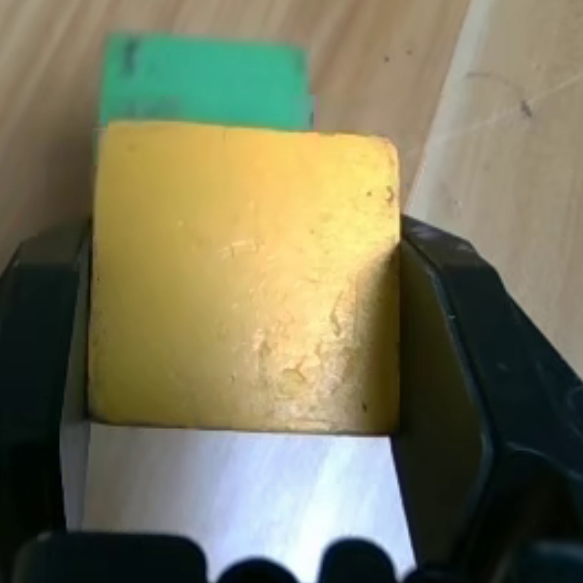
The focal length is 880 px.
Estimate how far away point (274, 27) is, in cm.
25.5
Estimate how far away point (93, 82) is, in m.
0.247
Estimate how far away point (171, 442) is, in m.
0.222
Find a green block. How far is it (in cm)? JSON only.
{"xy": [157, 78], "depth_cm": 16.3}
